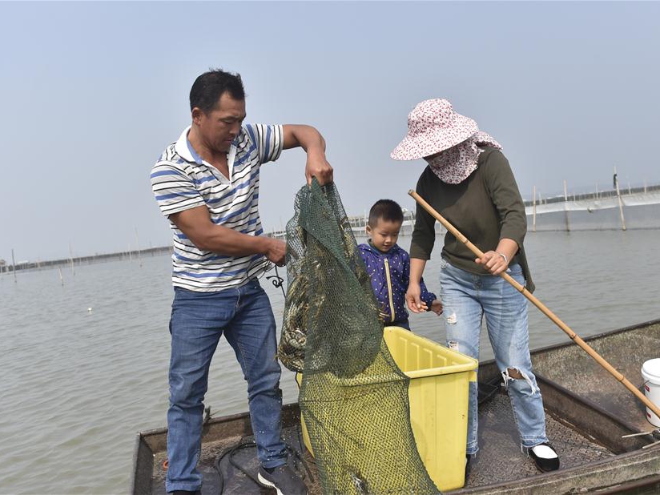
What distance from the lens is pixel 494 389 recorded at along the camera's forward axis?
13.0 feet

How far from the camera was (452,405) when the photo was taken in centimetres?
260

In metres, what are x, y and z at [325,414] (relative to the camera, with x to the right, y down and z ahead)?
(-0.02, 0.78, 2.32)

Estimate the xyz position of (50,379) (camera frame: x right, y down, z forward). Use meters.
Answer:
(-4.62, 2.17, 8.16)

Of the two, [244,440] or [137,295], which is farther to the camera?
[137,295]

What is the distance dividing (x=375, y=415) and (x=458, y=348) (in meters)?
0.91

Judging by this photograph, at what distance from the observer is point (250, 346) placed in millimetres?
2791

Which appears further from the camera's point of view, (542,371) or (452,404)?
(542,371)

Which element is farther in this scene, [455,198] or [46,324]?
[46,324]

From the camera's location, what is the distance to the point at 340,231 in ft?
8.62

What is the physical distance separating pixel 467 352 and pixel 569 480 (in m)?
0.83

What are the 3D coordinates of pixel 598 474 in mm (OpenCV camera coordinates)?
(1403, 1185, 2568)

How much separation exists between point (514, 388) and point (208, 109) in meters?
2.29

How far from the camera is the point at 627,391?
172 inches

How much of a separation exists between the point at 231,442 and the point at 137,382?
4.38 metres

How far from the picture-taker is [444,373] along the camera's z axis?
8.23 feet

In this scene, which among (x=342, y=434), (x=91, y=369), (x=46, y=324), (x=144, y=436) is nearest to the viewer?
(x=342, y=434)

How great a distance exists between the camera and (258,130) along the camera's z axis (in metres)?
2.83

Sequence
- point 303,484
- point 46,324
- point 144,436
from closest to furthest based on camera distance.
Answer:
point 303,484 < point 144,436 < point 46,324

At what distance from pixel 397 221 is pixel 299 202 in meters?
1.16

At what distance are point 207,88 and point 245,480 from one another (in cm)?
231

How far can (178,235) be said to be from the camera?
2619 millimetres

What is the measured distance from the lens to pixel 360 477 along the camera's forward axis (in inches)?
90.8
